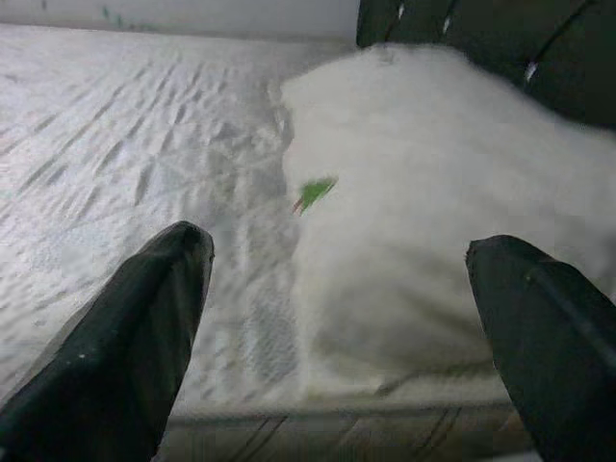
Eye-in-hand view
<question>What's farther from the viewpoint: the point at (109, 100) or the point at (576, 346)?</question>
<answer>I'd go with the point at (109, 100).</answer>
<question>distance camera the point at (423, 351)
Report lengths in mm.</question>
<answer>It's about 313 millimetres away.</answer>
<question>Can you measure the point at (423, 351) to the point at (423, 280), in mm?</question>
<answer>Around 61 millimetres.</answer>
